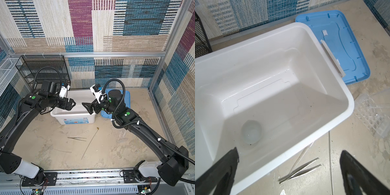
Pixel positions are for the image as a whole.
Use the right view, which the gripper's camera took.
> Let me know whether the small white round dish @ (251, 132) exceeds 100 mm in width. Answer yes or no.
No.
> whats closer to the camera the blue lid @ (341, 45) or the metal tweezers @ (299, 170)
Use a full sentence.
Of the blue lid @ (341, 45) and the metal tweezers @ (299, 170), the one in front from the camera's view is the metal tweezers.
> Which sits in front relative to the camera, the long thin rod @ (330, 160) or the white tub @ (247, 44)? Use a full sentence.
Comparing how far the long thin rod @ (330, 160) and the white tub @ (247, 44) are from the camera, the nearer is the white tub.
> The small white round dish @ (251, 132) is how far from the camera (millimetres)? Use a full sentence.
From where the picture was taken, the small white round dish @ (251, 132) is about 347 mm away.
